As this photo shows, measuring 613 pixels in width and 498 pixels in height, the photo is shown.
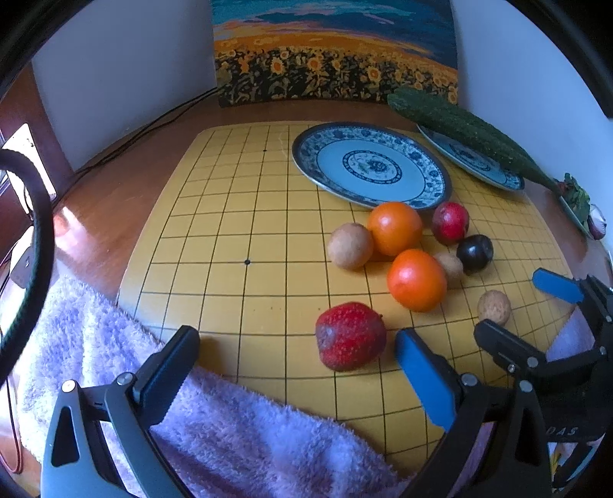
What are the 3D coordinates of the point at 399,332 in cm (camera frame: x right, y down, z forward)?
(5.0, 3.5, 10.3)

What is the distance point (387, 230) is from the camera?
0.404 ft

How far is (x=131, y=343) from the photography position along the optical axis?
99 mm

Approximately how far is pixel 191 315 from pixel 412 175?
21.3 cm

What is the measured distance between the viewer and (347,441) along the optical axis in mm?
78

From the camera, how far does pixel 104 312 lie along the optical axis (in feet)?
0.35

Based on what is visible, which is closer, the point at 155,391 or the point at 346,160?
the point at 155,391

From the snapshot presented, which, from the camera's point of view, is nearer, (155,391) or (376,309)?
(155,391)

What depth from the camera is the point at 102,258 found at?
0.478 feet

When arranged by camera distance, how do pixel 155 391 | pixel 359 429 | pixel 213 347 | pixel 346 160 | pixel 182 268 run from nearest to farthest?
1. pixel 155 391
2. pixel 359 429
3. pixel 213 347
4. pixel 182 268
5. pixel 346 160

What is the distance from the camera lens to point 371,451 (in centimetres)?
7.5

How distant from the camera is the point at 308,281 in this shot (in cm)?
13.3

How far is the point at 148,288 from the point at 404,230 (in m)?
0.16

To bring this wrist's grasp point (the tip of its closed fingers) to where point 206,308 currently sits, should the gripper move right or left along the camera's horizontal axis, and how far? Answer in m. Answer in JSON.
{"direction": "left", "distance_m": 0.050}

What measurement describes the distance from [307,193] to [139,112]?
15.37 inches

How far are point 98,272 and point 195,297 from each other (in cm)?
10.1

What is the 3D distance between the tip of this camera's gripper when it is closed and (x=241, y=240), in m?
0.06

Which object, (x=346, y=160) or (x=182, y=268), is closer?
(x=182, y=268)

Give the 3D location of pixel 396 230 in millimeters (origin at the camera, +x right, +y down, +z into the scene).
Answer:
(56, -17, 122)

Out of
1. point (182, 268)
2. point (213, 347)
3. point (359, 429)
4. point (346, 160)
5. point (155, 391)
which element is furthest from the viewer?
point (346, 160)

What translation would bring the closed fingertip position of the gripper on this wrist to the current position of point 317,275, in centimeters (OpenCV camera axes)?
(1.2, -2.6, 0.5)

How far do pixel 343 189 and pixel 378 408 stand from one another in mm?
149

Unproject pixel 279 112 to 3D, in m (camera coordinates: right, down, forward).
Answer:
(-0.025, -0.217, 0.294)

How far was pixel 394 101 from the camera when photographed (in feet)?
0.73

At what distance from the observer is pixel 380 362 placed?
4.16 inches

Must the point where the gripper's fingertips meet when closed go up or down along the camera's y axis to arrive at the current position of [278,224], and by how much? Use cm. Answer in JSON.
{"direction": "up", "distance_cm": 5.9}

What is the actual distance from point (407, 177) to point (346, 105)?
0.23 meters
